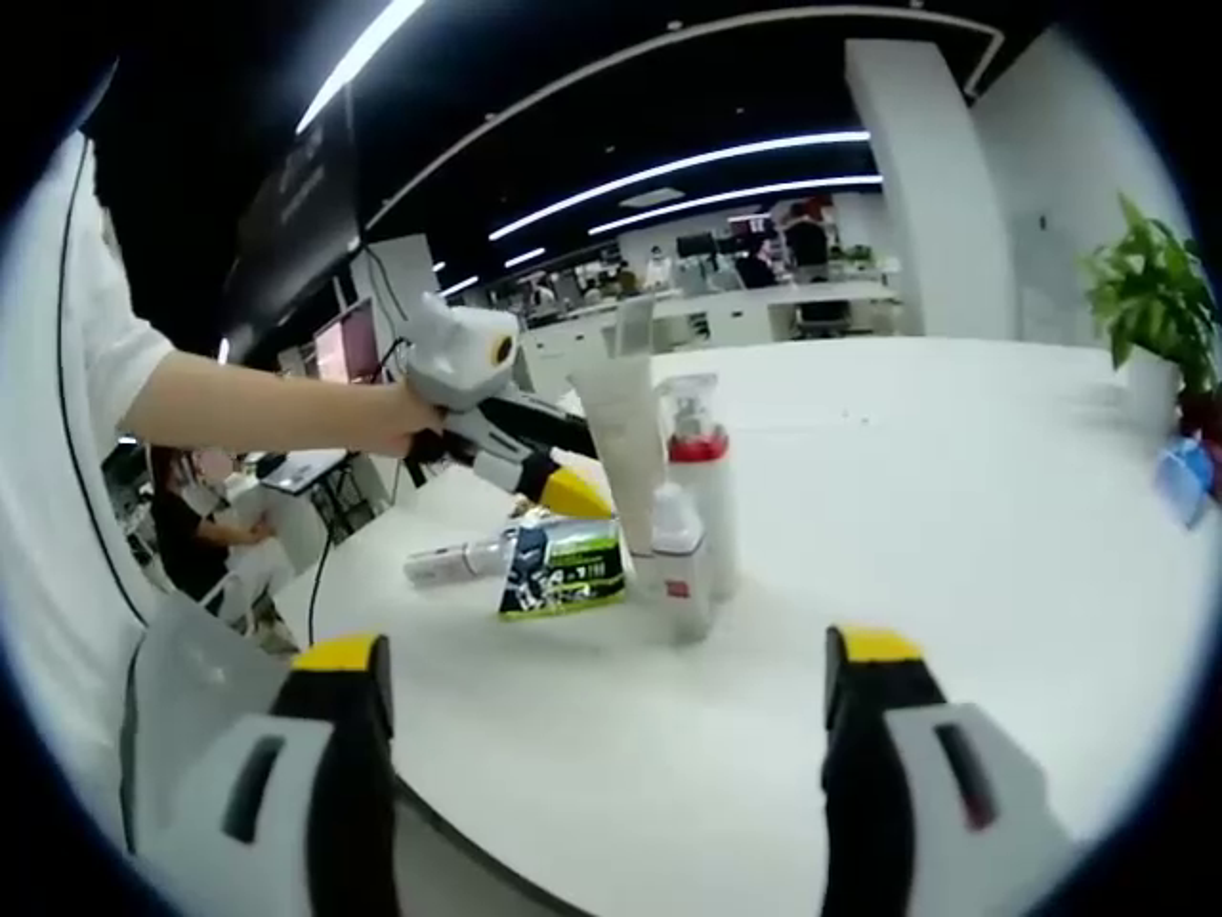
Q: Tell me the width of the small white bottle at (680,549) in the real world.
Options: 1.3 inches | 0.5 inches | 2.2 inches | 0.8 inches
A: 1.3 inches
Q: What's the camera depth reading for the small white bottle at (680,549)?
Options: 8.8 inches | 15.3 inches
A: 8.8 inches
